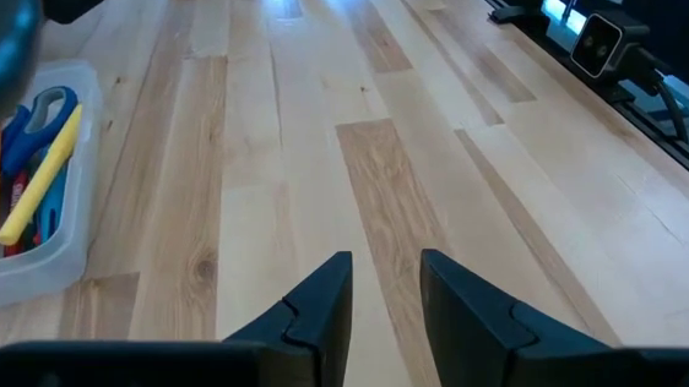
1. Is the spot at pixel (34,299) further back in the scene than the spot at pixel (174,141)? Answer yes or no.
No
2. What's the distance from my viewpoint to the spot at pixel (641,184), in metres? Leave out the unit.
0.264
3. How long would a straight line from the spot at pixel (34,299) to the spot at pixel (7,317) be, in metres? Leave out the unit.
0.013
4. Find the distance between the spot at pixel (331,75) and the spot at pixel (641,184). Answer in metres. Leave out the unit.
0.263
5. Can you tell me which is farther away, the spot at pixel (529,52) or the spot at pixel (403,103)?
spot at pixel (529,52)
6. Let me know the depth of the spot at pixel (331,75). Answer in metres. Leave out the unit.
0.376
